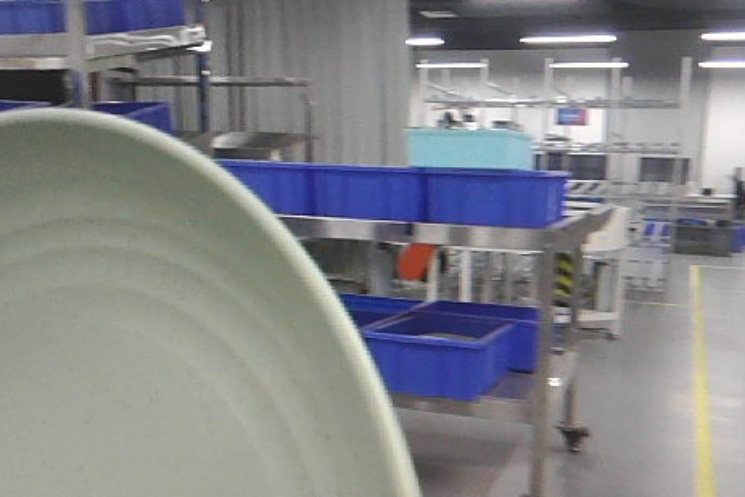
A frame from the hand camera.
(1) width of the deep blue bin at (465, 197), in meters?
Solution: 0.14 metres
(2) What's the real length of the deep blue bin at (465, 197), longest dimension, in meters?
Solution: 0.37 metres
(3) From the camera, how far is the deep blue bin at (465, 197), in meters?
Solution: 2.20 metres
